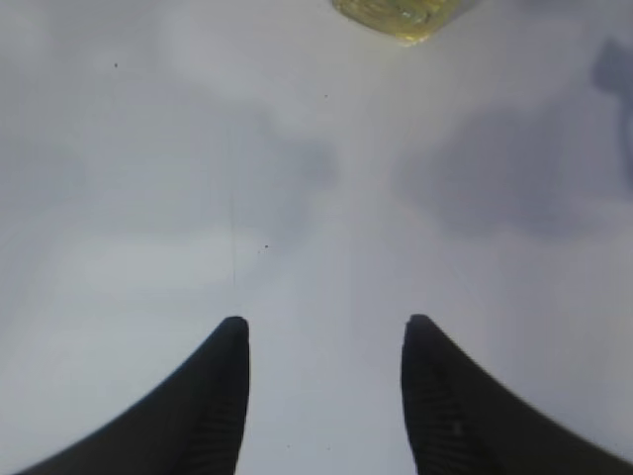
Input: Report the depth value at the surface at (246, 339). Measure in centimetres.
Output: 11.2cm
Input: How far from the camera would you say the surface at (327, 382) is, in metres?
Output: 0.252m
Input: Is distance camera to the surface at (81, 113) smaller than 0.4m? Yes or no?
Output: yes
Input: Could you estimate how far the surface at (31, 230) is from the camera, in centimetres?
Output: 24.6cm
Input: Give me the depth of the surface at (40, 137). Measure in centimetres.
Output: 24.3cm
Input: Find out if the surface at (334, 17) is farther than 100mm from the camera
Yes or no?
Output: yes
